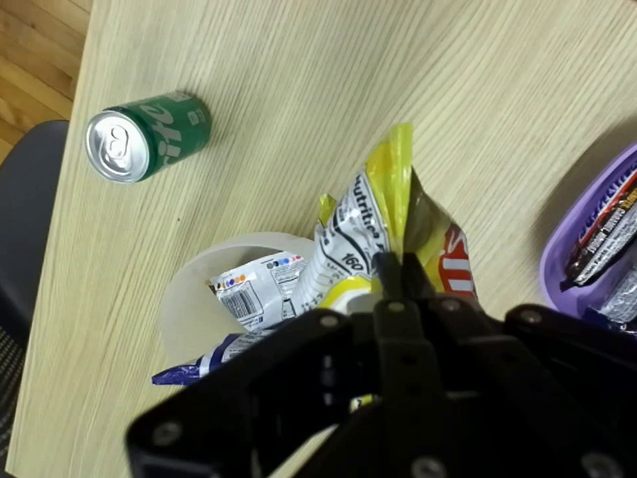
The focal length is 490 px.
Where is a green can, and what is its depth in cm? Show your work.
Location: (146, 133)
Edges: (140, 100), (157, 171)
Apparent size = √((157 - 140)² + (171 - 100)²) = 73 px
Real size ≈ 5.5 cm
Distance = focal length × real size / apparent size = 490 × 5.5 / 73 = 36.9 cm
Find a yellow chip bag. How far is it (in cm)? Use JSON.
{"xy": [385, 218], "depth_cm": 16.6}
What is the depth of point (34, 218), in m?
0.86
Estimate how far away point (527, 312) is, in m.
0.12
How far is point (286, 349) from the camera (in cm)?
11.0
